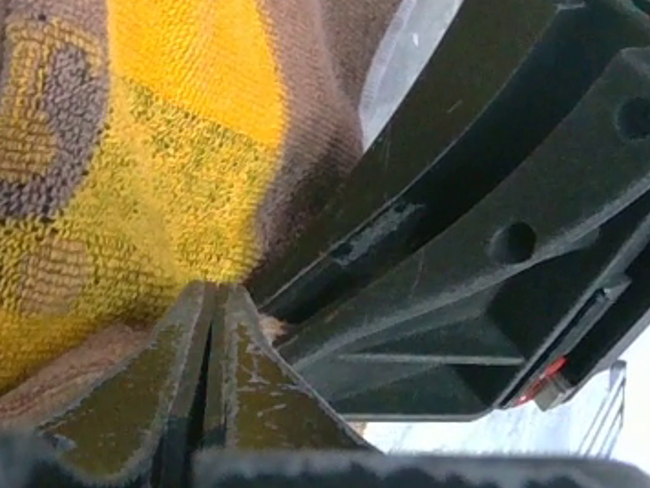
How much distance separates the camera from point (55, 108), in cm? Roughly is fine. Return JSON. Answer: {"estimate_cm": 12}
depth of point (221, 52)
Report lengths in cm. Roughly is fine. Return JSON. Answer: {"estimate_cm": 16}
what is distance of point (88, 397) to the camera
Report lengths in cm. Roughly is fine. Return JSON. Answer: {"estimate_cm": 9}
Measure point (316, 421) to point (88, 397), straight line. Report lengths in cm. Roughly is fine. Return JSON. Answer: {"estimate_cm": 3}
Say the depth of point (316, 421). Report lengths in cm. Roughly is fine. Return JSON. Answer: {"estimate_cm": 8}
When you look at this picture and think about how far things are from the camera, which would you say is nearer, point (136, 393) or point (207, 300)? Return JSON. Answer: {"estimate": "point (136, 393)"}
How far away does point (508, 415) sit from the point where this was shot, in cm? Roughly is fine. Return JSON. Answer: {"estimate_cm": 46}
